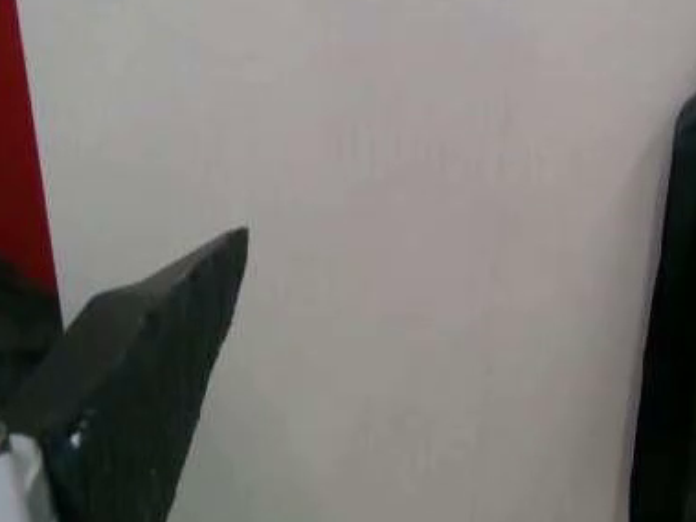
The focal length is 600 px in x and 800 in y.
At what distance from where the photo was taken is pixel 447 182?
41.4 cm

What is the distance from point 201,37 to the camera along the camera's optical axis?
42.0cm

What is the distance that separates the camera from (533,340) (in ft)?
1.418

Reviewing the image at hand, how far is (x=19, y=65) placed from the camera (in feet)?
1.988

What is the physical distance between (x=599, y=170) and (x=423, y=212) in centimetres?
12.5

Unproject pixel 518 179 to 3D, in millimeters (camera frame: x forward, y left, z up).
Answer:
(402, -120, 42)

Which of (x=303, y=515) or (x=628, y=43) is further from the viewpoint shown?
(x=303, y=515)

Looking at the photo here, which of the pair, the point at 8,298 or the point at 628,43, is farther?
the point at 8,298

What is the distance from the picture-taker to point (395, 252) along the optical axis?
435 mm

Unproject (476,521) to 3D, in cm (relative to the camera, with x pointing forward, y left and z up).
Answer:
(48.5, -10.8, -16.2)

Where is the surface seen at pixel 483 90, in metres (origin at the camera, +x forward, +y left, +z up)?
(0.391, -0.093, 0.086)

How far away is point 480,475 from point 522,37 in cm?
25.8

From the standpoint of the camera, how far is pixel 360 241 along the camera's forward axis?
1.437 ft

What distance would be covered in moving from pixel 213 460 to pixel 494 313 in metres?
0.252

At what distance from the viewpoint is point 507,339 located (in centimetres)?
43.6

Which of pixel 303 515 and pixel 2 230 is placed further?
pixel 2 230

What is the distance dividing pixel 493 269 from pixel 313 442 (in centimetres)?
18.3

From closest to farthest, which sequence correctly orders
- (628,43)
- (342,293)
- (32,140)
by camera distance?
(628,43), (342,293), (32,140)

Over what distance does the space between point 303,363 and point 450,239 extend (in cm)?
13.8

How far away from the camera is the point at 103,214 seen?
471mm

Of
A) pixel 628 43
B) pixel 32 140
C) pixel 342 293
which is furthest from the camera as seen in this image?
pixel 32 140

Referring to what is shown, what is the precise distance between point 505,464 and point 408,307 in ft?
0.415

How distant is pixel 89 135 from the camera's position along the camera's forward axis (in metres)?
0.456
